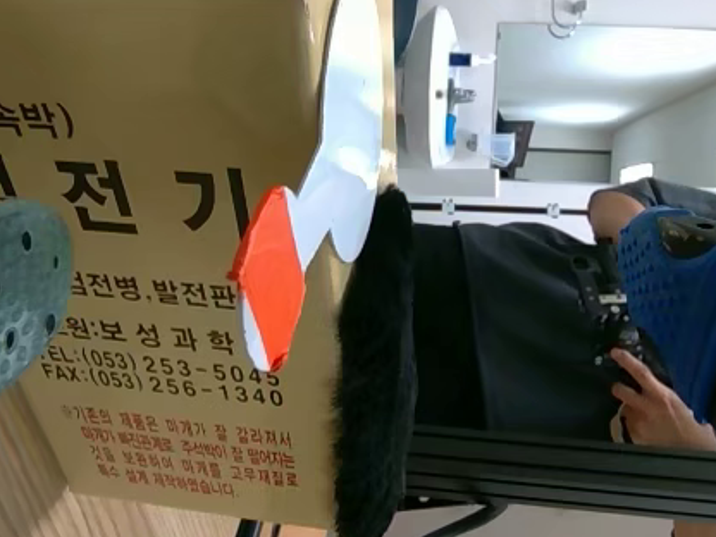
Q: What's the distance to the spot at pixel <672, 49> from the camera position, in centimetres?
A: About 243.0 cm from the camera.
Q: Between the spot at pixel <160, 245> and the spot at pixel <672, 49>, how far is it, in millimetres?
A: It comes to 2720 mm.
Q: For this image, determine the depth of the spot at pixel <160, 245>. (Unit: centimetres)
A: Maybe 15.9 cm.
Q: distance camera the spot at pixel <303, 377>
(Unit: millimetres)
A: 177 mm or so.
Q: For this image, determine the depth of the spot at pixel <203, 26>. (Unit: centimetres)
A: Looks like 12.4 cm.
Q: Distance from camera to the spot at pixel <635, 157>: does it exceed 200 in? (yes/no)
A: No
